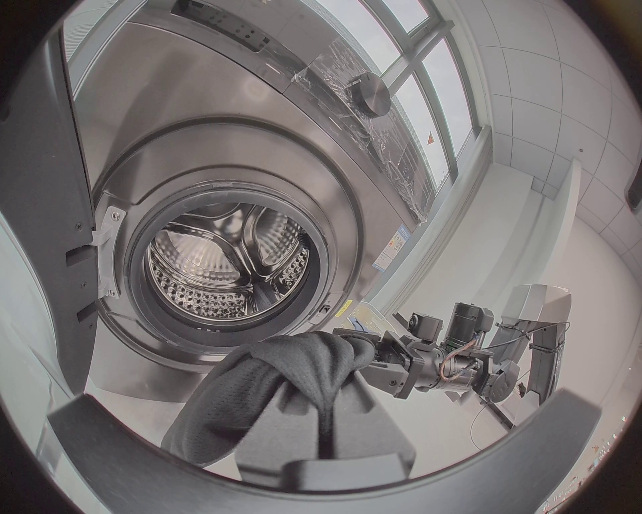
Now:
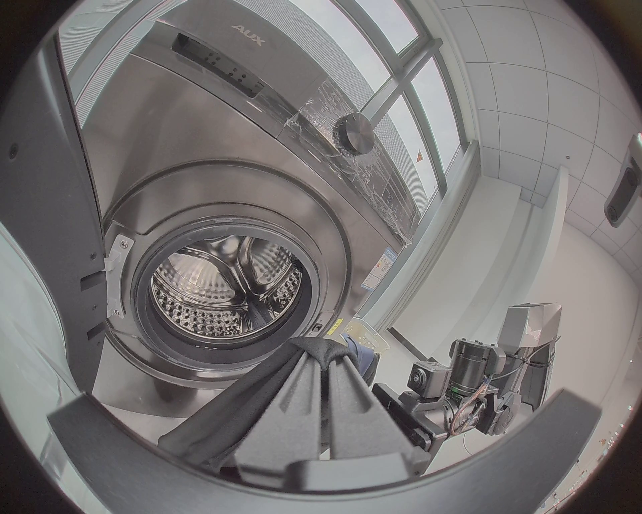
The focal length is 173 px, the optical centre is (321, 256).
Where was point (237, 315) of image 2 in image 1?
[242, 297]
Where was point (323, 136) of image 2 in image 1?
[335, 94]
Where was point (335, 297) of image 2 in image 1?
[345, 276]
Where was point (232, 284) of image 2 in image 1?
[237, 265]
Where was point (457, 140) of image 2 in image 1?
[469, 125]
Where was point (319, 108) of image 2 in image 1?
[330, 64]
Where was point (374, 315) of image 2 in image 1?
[381, 299]
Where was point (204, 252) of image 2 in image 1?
[208, 232]
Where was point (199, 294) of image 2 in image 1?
[203, 276]
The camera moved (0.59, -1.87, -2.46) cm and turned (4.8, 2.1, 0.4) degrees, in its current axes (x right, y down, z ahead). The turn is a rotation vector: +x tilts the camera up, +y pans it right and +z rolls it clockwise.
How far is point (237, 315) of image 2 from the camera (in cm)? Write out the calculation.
Same point in image 1: (242, 297)
Lens distortion: too large to triangulate
Depth by eye ≈ 54.9 cm
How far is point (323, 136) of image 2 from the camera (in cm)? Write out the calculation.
Same point in image 1: (335, 94)
Lens distortion: too large to triangulate
Depth by eye ≈ 18.7 cm
